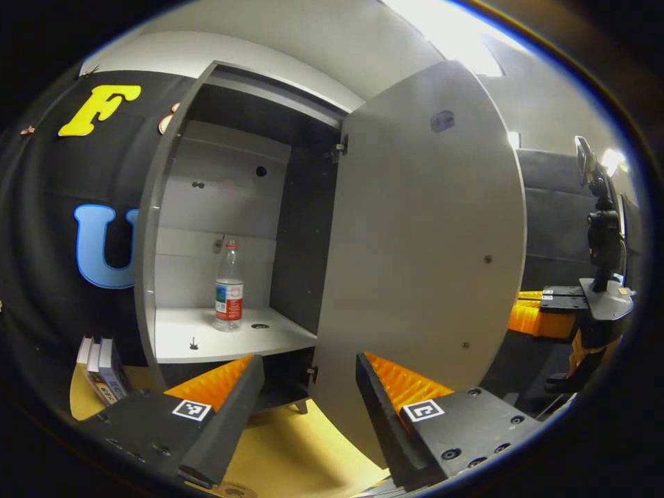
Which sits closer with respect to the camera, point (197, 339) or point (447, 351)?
point (447, 351)

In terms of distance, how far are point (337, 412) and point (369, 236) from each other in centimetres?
45.5

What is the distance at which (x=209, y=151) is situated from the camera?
20.43 inches

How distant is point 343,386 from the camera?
1.275ft

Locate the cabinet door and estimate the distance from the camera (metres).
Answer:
(422, 235), 0.313 metres

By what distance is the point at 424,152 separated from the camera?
308 mm

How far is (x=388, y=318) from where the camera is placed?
0.342 m

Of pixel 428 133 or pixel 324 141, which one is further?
pixel 324 141

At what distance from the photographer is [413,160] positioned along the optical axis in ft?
1.069

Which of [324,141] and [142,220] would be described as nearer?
[142,220]

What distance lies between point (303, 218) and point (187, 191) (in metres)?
0.342

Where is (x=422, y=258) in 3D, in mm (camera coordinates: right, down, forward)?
(135, 15, 311)

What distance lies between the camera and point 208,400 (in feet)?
0.240

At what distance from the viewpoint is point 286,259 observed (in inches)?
24.92

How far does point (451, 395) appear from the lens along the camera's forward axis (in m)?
0.073

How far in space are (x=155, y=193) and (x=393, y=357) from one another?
0.469 meters

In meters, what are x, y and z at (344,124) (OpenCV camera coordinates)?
(0.037, -0.345, 0.461)

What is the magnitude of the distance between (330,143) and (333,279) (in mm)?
382
